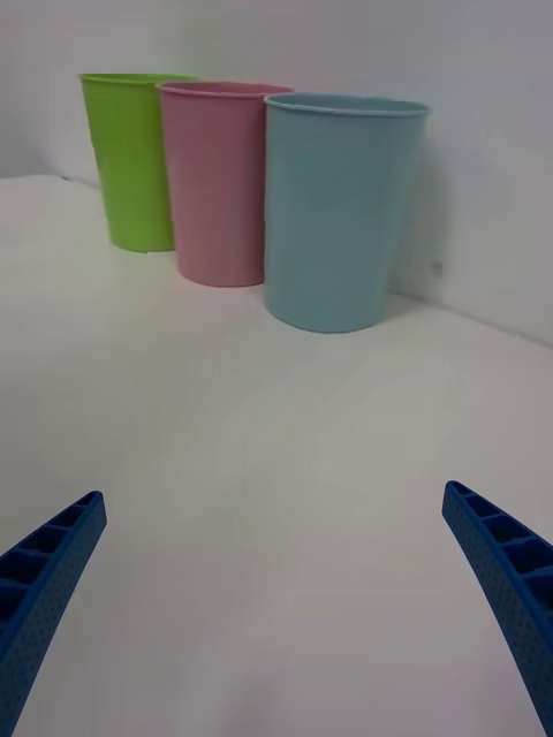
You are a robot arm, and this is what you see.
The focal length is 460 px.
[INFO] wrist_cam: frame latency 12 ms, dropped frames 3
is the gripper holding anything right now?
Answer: No, there's nothing between the two fingers.
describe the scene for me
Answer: Three tapered bins in green, pink and light blue stand in a row on a white surface, near a pale wall. The surface in front of them is clear, and two blue gripper fingers come in from the lower left and right.
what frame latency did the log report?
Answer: The log reported a frame latency of 12 ms.
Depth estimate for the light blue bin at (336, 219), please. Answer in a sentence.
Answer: Looking through the camera, the light blue bin at (336, 219) is about 440 millimeters away.
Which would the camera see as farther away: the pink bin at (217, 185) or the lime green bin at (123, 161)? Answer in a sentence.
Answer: Between the pink bin at (217, 185) and the lime green bin at (123, 161), the more distant from the lens is the lime green bin.
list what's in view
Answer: green bin, pink bin, light blue bin, white surface, pale wall, two blue gripper fingers
